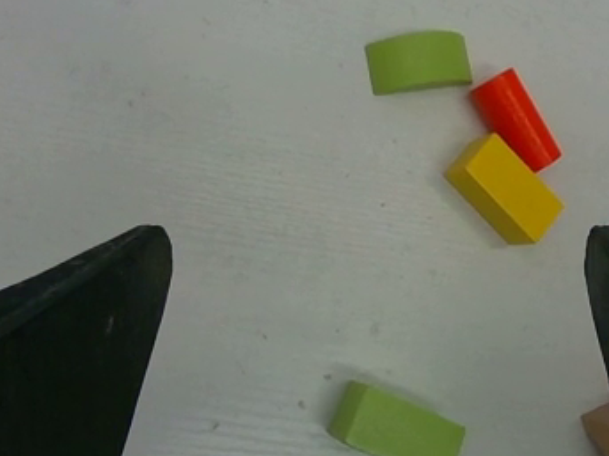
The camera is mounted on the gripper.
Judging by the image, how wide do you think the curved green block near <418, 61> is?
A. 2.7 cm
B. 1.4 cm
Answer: A
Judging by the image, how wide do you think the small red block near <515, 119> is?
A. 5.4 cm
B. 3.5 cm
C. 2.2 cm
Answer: C
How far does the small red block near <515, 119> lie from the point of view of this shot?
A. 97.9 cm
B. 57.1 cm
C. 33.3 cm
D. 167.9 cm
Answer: C
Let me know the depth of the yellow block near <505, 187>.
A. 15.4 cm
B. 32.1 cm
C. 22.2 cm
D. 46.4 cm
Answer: B
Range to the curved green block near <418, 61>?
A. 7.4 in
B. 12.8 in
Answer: B
